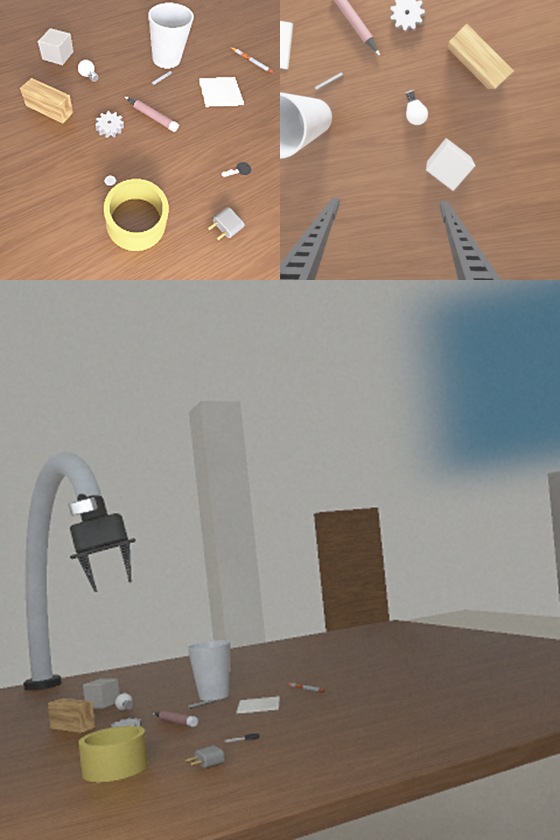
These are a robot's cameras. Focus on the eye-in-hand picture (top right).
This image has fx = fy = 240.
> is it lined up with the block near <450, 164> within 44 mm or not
no
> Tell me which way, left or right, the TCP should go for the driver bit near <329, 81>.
left
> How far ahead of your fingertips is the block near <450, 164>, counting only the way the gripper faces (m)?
0.174 m
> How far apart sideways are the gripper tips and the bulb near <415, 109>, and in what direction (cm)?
right by 3.4 cm
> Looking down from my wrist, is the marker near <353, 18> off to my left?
yes
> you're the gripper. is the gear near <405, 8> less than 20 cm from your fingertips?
no
